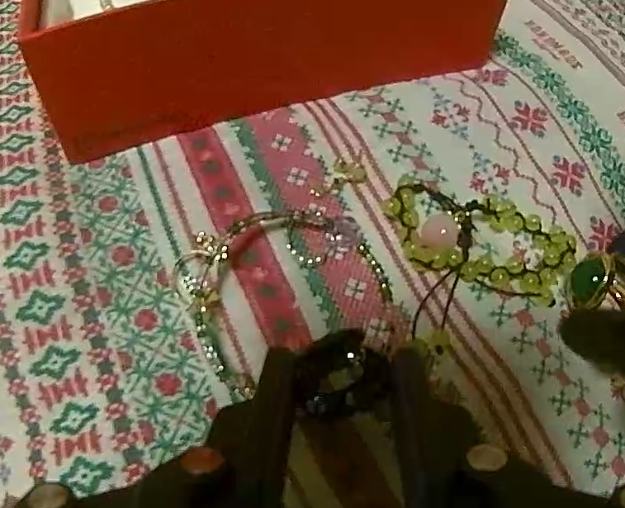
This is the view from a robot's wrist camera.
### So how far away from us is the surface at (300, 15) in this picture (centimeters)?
around 15.1 centimeters

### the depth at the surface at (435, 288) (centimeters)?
around 15.4 centimeters

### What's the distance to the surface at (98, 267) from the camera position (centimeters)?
around 14.8 centimeters

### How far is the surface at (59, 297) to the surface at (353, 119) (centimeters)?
around 11.9 centimeters

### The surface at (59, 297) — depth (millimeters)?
around 142 millimeters

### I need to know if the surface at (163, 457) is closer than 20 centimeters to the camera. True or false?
true

